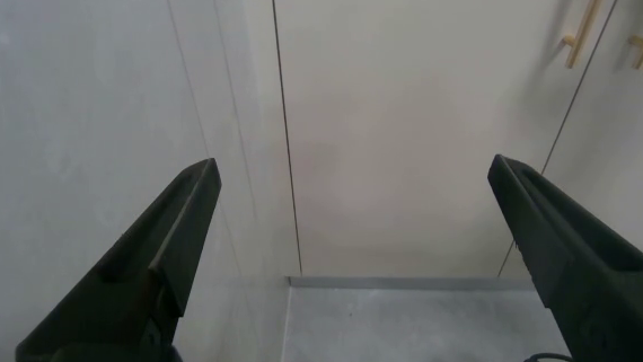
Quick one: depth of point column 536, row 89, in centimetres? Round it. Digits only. 48
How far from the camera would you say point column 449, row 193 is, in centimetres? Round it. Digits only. 61
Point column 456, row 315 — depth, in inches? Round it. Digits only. 32
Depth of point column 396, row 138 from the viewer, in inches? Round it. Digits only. 22
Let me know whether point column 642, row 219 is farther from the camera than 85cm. no
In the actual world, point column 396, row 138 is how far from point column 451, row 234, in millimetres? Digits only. 244
